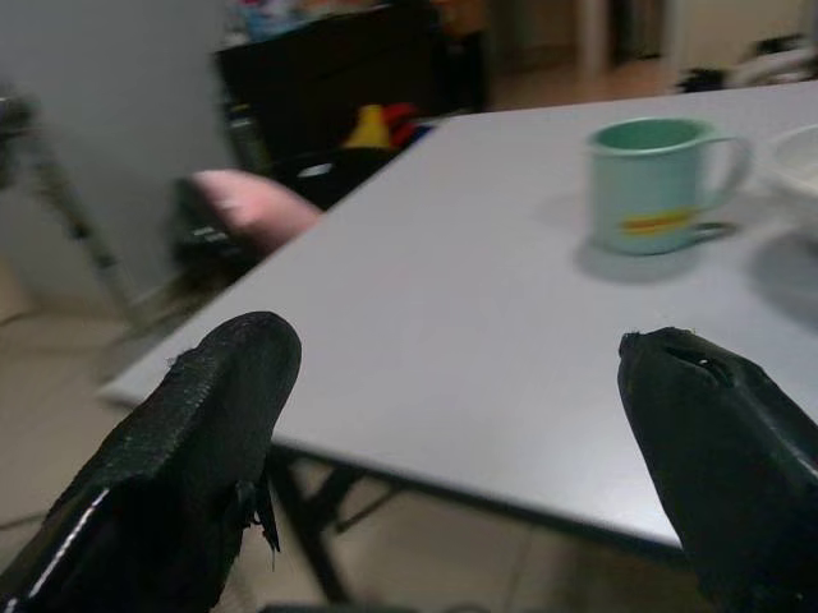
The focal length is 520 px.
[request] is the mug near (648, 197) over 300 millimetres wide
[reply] No.
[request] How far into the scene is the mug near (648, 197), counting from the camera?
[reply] 13.7 inches.
